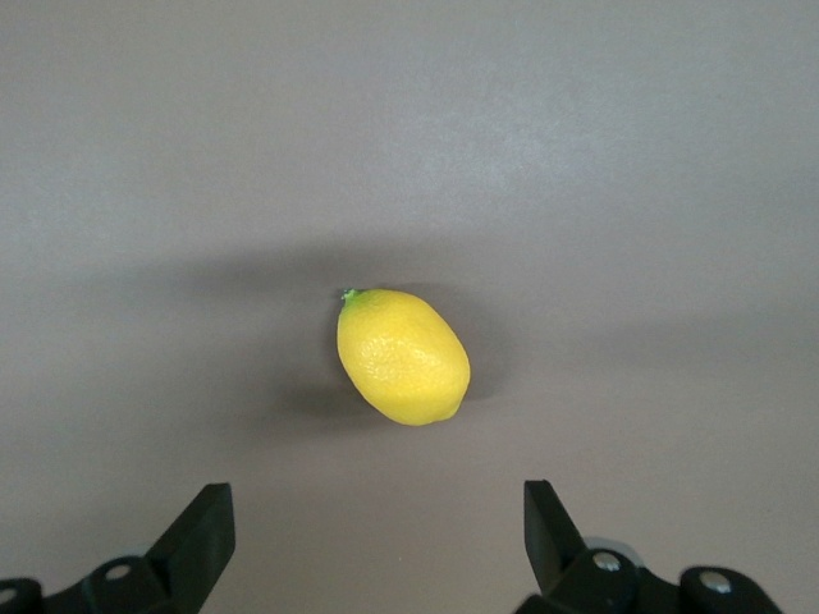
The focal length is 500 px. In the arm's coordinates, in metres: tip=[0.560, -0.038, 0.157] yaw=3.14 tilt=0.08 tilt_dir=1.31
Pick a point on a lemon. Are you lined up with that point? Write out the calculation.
Lemon: pixel (402, 354)
Spot straight below the gripper: (395, 377)
Error right in the image ≈ 0.004 m
Error up in the image ≈ 0.012 m
Image right, in the arm's axes = (cos(yaw), sin(yaw)) = (cos(3.14), sin(3.14)) = (-1.000, 0.002)
Image up, in the arm's axes = (-sin(yaw), cos(yaw)) = (-0.002, -1.000)
Move = error right × image right + error up × image up = 0.004 × (-1.000, 0.002) + 0.012 × (-0.002, -1.000) = (-0.004, -0.012) m
New position = tip + move = (0.560, -0.038) + (-0.004, -0.012) = (0.556, -0.050) m
Distance to move = √((-0.004)² + (-0.012)²) = 0.013 m
Lined up (within 0.02 m)? 0.013 < 0.02, so yes
